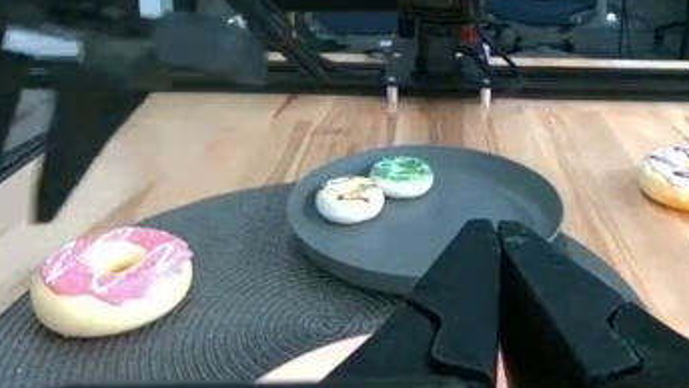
Q: Are the camera and the point at (x=385, y=293) separated by more than 60 centimeters? (Y/N)
A: N
Q: Are the camera and the point at (x=463, y=35) separated by more than 200 centimeters? (Y/N)
A: N
Q: Are the camera and the point at (x=85, y=77) separated by more than 10 centimeters? (Y/N)
A: Y
Q: Are the camera and the point at (x=581, y=173) separated by more than 20 centimeters? (Y/N)
A: Y
Q: Are the camera and the point at (x=491, y=119) separated by more than 90 centimeters? (Y/N)
A: N
Q: Are the camera and the point at (x=135, y=169) separated by more than 140 centimeters? (Y/N)
A: N
